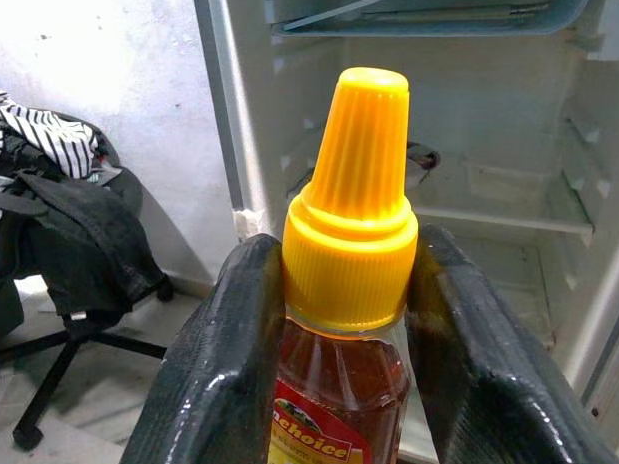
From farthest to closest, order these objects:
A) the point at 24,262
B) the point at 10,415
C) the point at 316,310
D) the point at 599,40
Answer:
the point at 10,415 > the point at 24,262 > the point at 599,40 > the point at 316,310

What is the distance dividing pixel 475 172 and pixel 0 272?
2.874 feet

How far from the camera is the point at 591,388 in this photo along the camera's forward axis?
1.471ft

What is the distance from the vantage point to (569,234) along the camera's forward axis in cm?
53.4

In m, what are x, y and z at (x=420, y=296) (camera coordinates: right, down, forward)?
(0.023, 0.013, 0.084)

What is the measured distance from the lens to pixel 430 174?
1.884ft

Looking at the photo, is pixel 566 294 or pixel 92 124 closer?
pixel 566 294

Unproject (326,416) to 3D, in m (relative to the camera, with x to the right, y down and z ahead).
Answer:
(0.004, 0.043, 0.095)

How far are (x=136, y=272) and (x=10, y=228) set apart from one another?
0.242 m

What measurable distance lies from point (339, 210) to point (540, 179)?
1.672ft

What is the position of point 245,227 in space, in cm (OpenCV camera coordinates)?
(-8.3, -0.6, 52.5)

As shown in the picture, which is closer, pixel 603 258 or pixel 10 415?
pixel 603 258

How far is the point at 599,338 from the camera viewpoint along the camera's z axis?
16.49 inches

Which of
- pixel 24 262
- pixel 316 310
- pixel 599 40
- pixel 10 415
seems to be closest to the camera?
pixel 316 310

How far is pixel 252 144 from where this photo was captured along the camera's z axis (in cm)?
48.1

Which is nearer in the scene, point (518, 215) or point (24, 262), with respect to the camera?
point (518, 215)

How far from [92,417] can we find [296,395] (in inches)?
45.47

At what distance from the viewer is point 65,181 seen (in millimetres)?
908

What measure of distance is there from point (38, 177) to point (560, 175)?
3.172ft

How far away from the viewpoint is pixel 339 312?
0.081 meters

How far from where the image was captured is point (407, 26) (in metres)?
0.448

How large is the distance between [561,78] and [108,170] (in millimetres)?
1048

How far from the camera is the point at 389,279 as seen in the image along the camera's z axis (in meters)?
0.078
